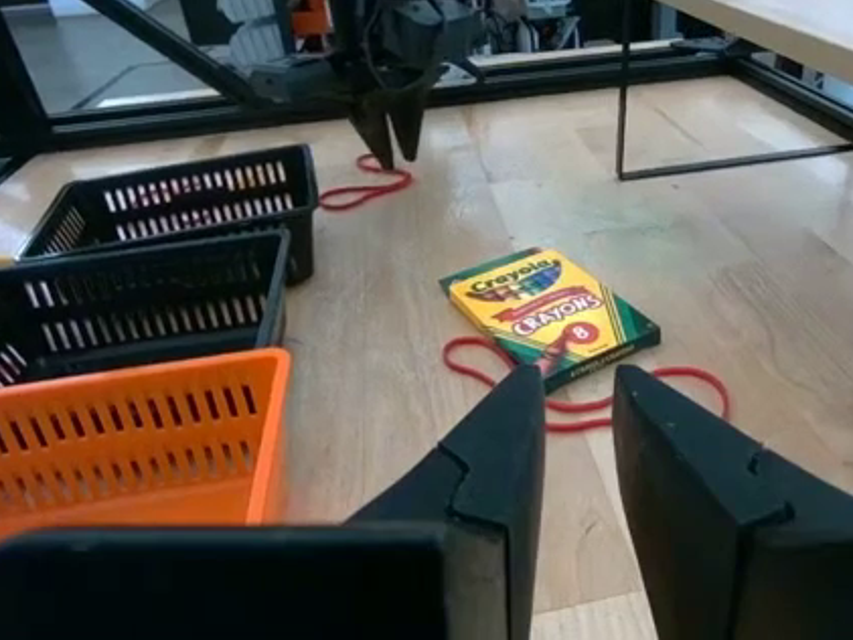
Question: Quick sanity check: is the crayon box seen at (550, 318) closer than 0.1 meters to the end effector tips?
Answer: No

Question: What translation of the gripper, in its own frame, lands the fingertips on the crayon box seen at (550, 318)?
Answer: 0.009 meters right, 0.081 meters down, 0.211 meters forward

